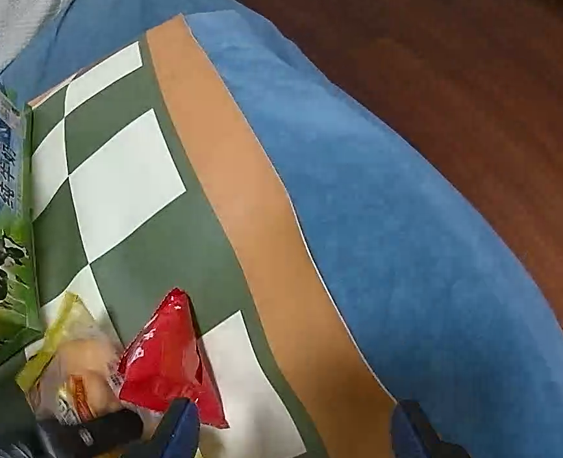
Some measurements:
Please report the distance between the lens and pixel (543, 364). approximately 0.151 m
Distance to pixel (363, 70) exceeds distance to pixel (5, 265) by how much? approximately 1.023 m
For this image, is pixel (243, 177) less than 0.5 m away from the camera? Yes or no? yes
In terms of distance to the camera, which is greater: pixel (406, 47) or pixel (219, 221)? pixel (406, 47)
From the camera, how far is pixel (266, 148)? approximately 0.211 m
